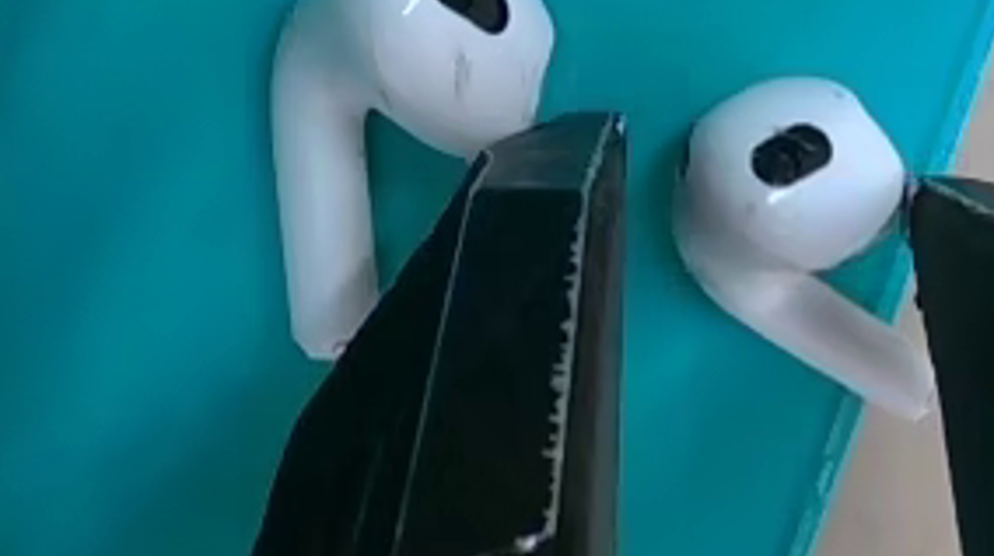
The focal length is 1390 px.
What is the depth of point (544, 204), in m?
0.080
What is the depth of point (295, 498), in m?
0.065
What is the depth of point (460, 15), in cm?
9.4
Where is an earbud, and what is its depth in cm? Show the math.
Location: (796, 183)
Edge pixels: (773, 80), (812, 364)
Size in the image = √((812 - 773)² + (364 - 80)²) = 287 px
True size ≈ 2.3 cm
Distance from the camera = focal length · true size / size in the image = 1390 · 2.3 / 287 = 11.1 cm
